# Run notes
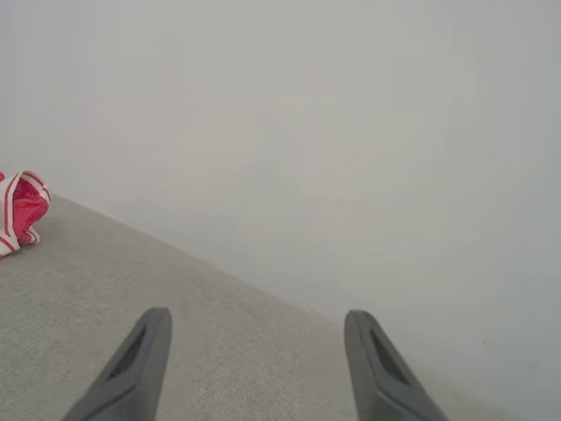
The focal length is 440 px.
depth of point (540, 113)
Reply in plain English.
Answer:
That's 0.506 m.
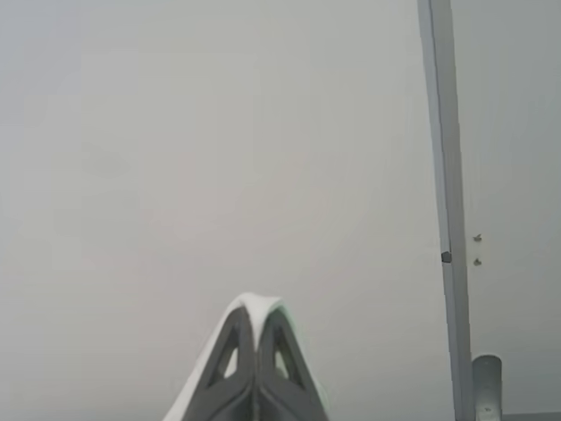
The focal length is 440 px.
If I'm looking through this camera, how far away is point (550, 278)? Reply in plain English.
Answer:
Roughly 0.631 m.
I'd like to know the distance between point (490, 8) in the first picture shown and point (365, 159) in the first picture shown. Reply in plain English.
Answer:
Straight line: 0.211 m.
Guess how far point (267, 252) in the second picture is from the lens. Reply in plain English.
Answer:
0.566 m or so.
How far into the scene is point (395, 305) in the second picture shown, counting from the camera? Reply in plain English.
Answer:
Roughly 0.597 m from the viewpoint.
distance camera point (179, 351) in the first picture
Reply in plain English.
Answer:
0.334 m.
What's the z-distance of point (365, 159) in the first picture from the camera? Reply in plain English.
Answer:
0.596 m or so.
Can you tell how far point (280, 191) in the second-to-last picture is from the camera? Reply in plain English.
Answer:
Estimated at 0.657 m.
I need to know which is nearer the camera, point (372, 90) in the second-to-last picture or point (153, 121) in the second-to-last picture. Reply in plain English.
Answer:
That's point (372, 90) in the second-to-last picture.
